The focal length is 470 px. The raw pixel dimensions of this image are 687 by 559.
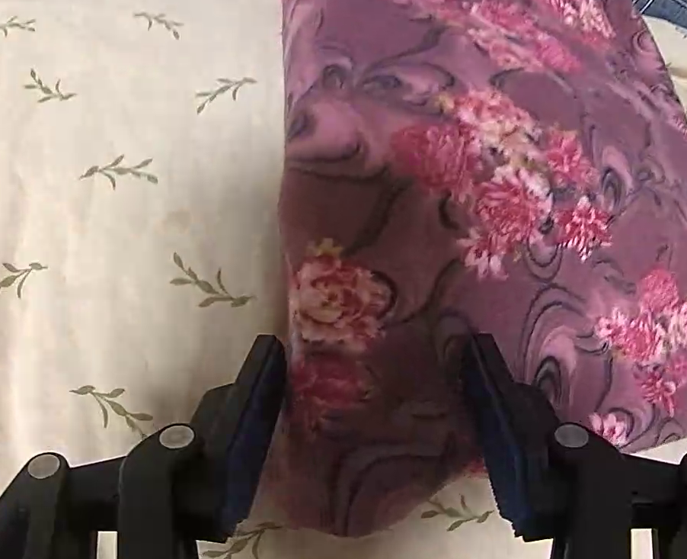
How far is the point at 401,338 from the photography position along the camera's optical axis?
0.370ft

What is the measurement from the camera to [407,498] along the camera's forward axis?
107 millimetres

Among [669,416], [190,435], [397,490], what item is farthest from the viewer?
[669,416]

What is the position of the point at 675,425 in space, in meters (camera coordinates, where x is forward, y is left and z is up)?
(0.141, -0.125, -0.060)

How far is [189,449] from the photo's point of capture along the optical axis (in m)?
0.077

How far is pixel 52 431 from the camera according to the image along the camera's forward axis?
0.109 meters

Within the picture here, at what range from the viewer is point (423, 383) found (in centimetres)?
11.3

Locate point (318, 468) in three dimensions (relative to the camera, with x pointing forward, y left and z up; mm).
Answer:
(105, 6, -45)

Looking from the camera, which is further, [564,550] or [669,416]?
[669,416]

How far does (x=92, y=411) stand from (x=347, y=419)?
0.072m

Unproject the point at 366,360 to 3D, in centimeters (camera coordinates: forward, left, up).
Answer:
(11.0, -0.5, -1.9)

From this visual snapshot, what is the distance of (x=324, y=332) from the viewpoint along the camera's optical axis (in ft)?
0.357

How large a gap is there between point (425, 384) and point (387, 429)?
0.048 feet

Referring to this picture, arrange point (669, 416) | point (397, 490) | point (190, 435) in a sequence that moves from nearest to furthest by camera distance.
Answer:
point (190, 435) → point (397, 490) → point (669, 416)

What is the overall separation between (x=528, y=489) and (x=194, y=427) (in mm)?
61

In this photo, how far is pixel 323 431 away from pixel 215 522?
0.042 metres

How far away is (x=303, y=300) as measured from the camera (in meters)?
0.109

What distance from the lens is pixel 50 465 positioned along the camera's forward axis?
7.1 centimetres

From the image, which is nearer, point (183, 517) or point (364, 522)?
point (183, 517)

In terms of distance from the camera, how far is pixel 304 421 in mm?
107

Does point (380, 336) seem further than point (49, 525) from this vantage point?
Yes

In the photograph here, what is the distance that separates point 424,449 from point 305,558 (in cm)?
4.7
